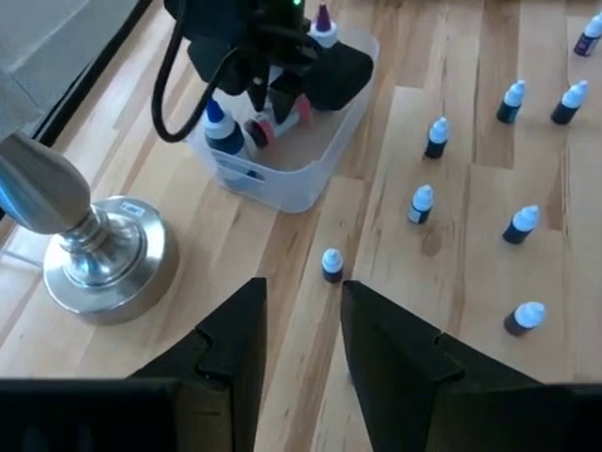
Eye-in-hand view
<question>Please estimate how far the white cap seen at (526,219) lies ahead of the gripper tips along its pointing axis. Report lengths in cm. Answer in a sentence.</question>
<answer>Along where the gripper points, the separation between its tips and the white cap seen at (526,219) is 23.5cm.</answer>
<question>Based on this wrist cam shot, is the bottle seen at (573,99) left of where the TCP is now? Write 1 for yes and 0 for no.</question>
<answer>0</answer>
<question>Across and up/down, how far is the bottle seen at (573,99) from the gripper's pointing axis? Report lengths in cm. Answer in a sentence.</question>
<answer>In gripper coordinates, pointing the fingers straight at the bottle seen at (573,99) calls for a shift of 29.5cm to the right and 4.1cm up.</answer>
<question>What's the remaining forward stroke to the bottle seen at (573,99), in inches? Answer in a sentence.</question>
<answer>The gripper's remaining advance to be level with the bottle seen at (573,99) is 13.2in.</answer>
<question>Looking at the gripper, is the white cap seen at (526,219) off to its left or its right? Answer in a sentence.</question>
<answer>With respect to the fingers, the white cap seen at (526,219) is located on the right.</answer>
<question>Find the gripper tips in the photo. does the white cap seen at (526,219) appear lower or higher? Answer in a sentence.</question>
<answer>In the photo, the white cap seen at (526,219) appears higher than the gripper tips.</answer>
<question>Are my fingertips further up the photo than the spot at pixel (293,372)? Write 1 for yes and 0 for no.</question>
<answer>1.</answer>
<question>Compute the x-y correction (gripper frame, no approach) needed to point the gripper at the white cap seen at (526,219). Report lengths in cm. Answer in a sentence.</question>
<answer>In the tool frame, pointing the fingers straight at the white cap seen at (526,219) calls for a shift of 20.7cm to the right and 5.4cm down.</answer>
